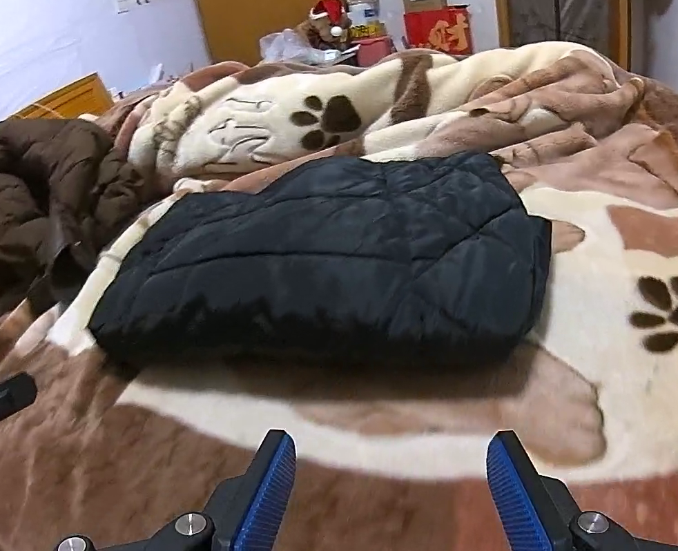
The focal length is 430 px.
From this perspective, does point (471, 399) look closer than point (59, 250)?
Yes

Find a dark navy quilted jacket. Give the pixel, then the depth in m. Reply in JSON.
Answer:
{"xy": [337, 271], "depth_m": 0.358}

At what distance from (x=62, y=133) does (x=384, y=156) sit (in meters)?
0.654

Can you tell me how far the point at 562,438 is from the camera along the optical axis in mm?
280

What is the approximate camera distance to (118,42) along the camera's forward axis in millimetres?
1647

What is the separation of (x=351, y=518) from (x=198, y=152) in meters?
0.759

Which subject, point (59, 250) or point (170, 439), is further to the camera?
point (59, 250)

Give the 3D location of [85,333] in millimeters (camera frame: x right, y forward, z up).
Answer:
(-388, 558, -73)

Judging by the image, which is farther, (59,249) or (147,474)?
(59,249)

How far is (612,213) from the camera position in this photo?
1.557 ft

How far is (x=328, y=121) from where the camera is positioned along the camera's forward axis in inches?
30.06

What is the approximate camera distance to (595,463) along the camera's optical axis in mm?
254

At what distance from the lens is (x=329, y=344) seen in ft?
1.158

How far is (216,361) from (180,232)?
17.7 cm

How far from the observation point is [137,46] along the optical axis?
1.771m

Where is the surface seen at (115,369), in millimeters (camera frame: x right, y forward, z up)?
(-287, 477, -108)

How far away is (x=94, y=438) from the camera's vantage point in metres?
0.381

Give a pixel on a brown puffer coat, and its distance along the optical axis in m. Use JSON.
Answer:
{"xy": [40, 195], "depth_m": 0.712}

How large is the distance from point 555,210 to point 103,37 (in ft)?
6.738
